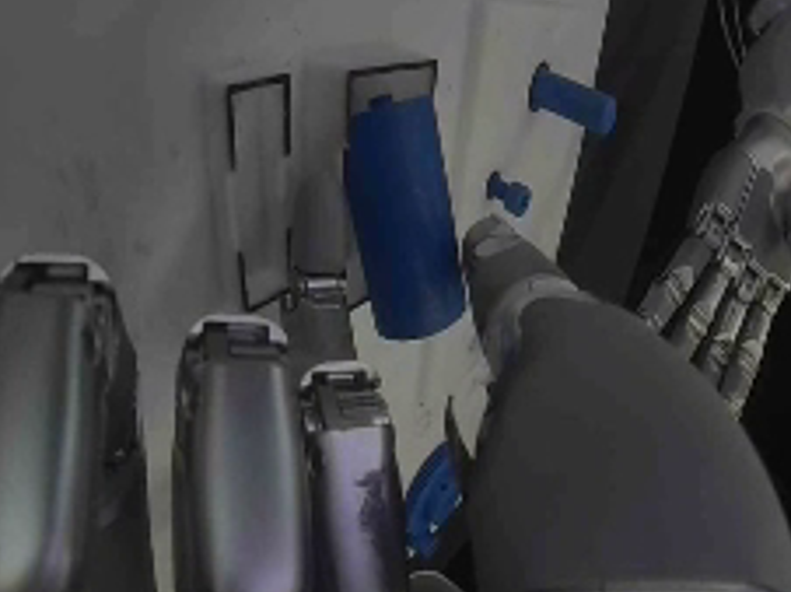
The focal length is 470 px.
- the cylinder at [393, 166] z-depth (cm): 13.2
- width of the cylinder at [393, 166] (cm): 2.8
